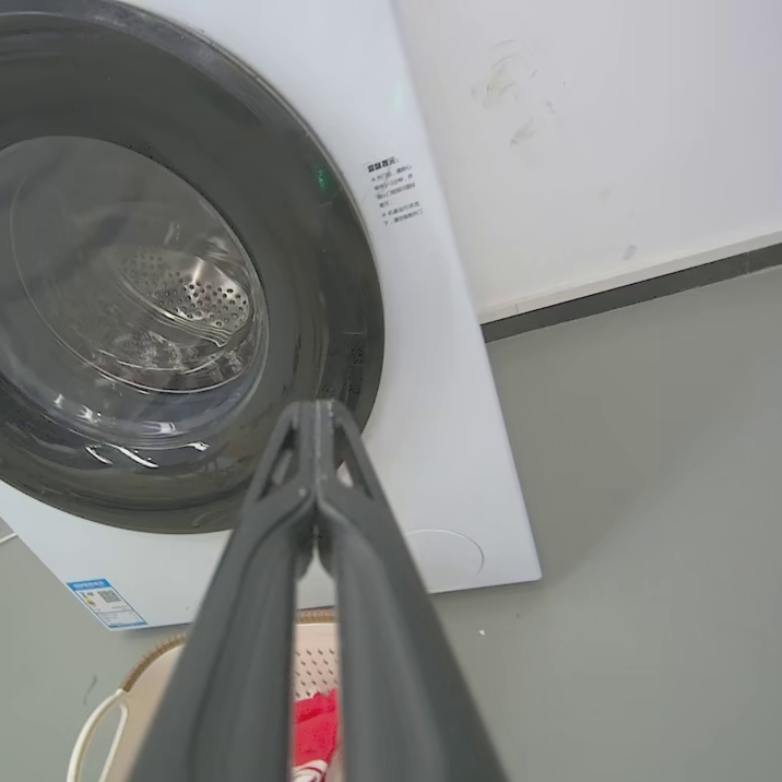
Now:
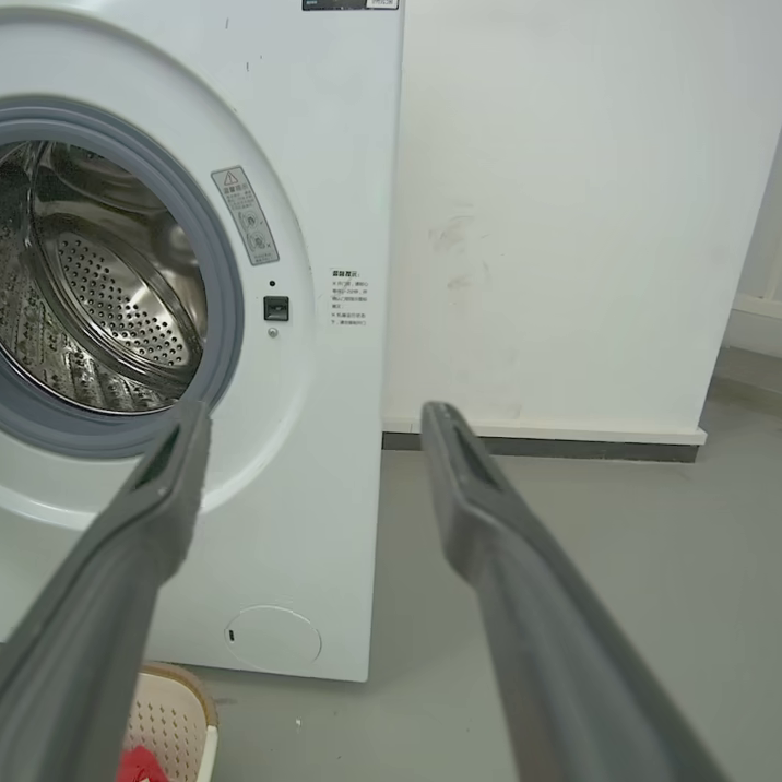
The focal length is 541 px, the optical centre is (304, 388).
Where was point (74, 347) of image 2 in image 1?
[158, 340]
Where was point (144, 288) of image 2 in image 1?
[200, 263]
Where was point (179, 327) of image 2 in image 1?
[242, 287]
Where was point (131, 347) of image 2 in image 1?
[208, 323]
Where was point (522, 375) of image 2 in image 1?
[625, 210]
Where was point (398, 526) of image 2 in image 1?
[531, 415]
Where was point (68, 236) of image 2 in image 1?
[116, 241]
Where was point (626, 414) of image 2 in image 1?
[763, 213]
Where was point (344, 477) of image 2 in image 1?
[453, 384]
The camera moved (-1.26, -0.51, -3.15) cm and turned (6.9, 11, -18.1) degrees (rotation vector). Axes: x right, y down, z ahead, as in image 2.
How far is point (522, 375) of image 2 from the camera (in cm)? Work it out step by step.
Match in image 1: (625, 210)
Lens distortion: small
Without the rotation = (625, 210) rotated by (-6.9, -11, 18.1) degrees = (518, 372)
Shift in x = 518 - 522 = -4 px, too small to triangulate
Depth: about 108.3 cm
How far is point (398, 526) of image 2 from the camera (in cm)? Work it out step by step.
Match in image 1: (531, 415)
Lens distortion: small
Without the rotation = (531, 415) rotated by (-6.9, -11, 18.1) degrees = (393, 528)
Shift in x = 393 - 398 = -5 px, too small to triangulate
Depth: about 95.3 cm
